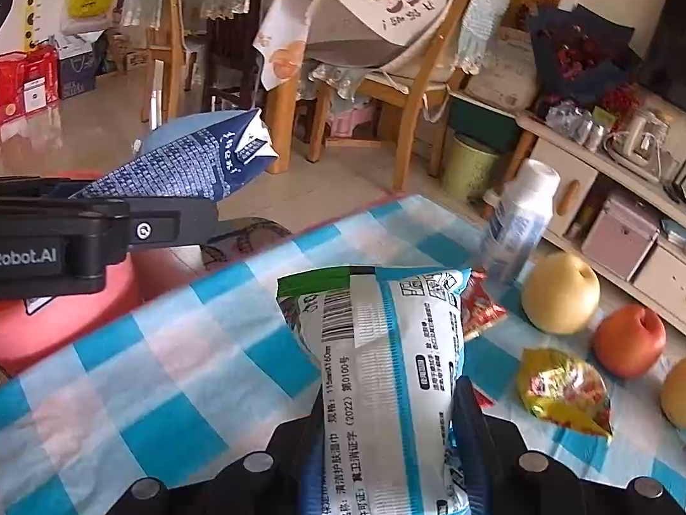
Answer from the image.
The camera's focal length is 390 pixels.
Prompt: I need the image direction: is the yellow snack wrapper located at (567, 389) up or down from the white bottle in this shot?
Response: down

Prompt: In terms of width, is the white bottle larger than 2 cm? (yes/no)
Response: yes

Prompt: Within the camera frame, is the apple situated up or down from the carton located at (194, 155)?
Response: down

